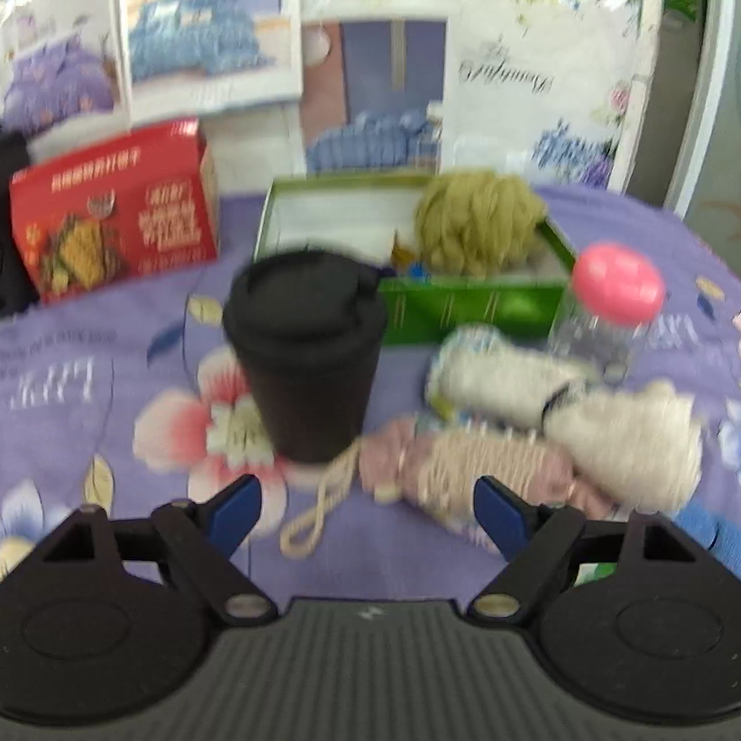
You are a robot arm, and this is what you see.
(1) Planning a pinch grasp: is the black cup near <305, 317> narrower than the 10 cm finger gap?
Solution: Yes
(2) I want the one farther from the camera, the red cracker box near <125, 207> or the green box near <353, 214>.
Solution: The green box
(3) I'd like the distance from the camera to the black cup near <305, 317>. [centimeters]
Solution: 19.0 cm
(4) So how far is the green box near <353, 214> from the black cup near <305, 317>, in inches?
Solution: 12.7 in
